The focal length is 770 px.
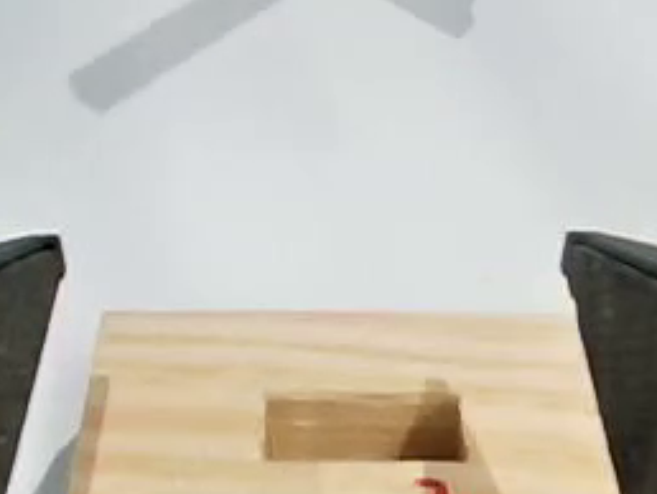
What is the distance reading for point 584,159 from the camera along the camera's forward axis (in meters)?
0.225

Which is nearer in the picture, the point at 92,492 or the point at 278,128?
the point at 92,492

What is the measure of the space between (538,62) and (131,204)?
136 millimetres

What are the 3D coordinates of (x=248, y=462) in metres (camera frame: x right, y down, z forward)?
(-0.014, 0.038, 0.138)

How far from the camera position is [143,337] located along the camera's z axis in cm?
15.2

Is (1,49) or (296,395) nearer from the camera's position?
(296,395)

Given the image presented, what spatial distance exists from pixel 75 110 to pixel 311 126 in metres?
0.070

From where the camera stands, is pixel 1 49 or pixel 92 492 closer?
pixel 92 492

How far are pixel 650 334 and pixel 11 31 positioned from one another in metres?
0.225

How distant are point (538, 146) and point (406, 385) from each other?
0.106 meters

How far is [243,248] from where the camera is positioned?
199 millimetres

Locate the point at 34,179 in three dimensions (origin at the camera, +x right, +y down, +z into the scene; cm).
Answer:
(-8.0, -1.9, 20.9)

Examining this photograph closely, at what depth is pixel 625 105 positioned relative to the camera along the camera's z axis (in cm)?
23.8

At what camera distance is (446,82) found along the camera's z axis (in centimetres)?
24.0

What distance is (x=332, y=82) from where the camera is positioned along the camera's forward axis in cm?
23.7

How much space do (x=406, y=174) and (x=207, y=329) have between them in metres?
0.086

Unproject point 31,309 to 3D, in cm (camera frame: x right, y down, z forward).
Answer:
(-3.6, 0.7, 9.3)

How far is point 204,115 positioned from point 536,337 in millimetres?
119

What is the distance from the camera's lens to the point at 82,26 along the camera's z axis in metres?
0.246

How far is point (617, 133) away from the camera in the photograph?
231 millimetres

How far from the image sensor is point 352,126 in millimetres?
227
